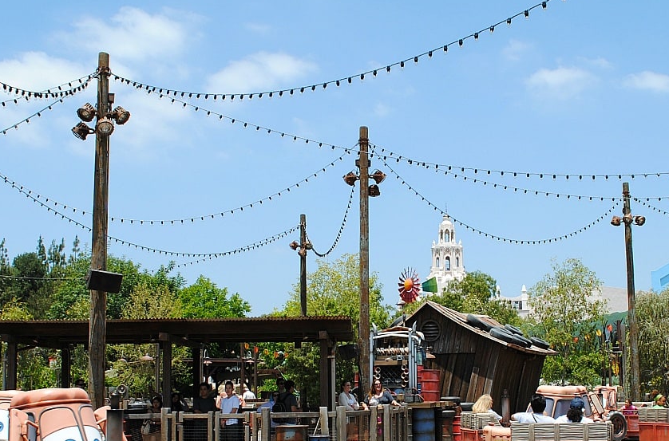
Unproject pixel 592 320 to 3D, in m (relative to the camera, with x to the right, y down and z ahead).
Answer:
(14.99, 5.79, 54.72)

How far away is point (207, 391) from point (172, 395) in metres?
2.26

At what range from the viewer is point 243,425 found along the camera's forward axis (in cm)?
2052

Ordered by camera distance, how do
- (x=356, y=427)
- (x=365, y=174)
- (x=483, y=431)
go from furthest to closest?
1. (x=365, y=174)
2. (x=356, y=427)
3. (x=483, y=431)

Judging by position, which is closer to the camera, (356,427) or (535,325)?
(356,427)

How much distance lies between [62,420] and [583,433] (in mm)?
8070

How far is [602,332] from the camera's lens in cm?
5871

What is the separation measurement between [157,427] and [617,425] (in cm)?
1175

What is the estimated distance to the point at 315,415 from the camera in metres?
20.2

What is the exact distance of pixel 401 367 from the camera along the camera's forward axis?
1511 inches

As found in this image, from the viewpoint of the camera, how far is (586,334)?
179 feet

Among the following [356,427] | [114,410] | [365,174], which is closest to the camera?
[114,410]

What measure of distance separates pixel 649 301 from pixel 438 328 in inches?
659

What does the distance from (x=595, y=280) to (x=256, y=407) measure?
32516 mm

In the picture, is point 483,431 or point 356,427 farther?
point 356,427

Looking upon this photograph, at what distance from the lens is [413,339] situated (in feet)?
109

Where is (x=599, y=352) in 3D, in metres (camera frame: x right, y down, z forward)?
(15.11, 7.50, 53.59)

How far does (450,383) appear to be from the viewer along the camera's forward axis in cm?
3549

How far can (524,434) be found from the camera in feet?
45.9

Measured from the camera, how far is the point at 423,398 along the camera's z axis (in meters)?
33.7

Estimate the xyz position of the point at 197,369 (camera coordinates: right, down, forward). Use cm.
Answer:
(-403, 441, 2839)

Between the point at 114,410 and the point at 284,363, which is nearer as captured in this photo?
the point at 114,410

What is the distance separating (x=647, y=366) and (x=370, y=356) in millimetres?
25493
